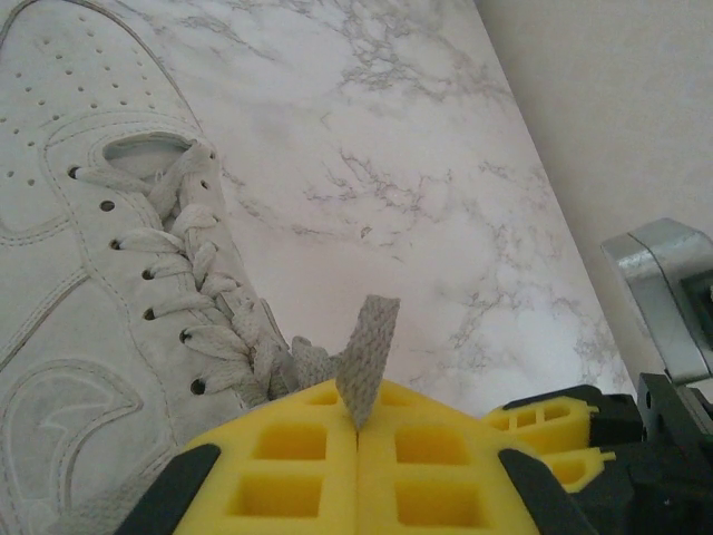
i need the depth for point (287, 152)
0.280 m, roughly.
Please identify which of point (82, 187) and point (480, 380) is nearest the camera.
Point (82, 187), it seems.
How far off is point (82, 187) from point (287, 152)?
approx 0.165 m
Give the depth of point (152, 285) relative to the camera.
Estimated at 0.118 m.
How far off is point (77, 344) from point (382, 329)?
I get 0.085 m.
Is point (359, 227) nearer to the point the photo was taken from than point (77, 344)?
no
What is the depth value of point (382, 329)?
Around 0.079 m.
